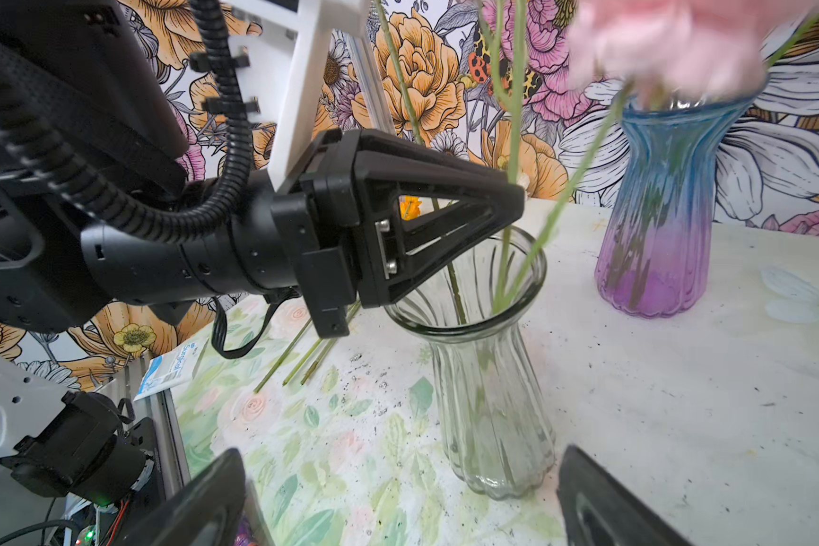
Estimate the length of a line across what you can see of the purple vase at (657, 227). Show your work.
Actual size ≈ 21.0 cm
Edge pixels: (635, 315), (687, 109)
Apparent size = √((687 - 635)² + (315 - 109)²) = 212 px
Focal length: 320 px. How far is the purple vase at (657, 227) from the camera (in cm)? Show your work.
Depth = focal length × actual size / apparent size = 320 × 21.0 / 212 = 31.7 cm
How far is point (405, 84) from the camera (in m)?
0.733
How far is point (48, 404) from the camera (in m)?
0.319
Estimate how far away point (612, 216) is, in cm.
36.8
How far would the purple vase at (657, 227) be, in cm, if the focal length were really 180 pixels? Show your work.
Depth = focal length × actual size / apparent size = 180 × 21.0 / 212 = 17.8 cm
